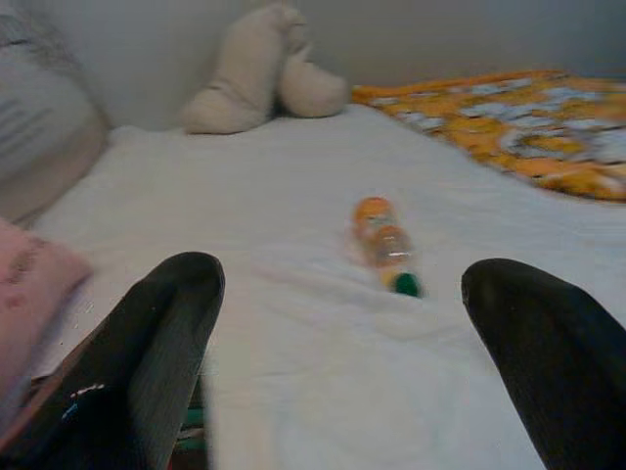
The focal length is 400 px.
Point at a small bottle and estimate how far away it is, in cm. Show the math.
Location: (384, 243)
Edge pixels: (365, 260), (409, 238)
Span in pixels = √((409 − 365)² + (260 − 238)²) = 49 px
Actual span ≈ 6.3 cm
Depth = focal length × actual span ÷ span in pixels = 400 × 6.3 ÷ 49 = 51.4 cm
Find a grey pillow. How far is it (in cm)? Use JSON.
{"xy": [38, 128], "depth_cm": 77.2}
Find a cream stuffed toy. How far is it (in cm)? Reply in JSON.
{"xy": [259, 70], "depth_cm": 108.6}
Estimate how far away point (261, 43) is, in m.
1.064
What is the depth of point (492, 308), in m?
0.092
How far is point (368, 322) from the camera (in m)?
0.408
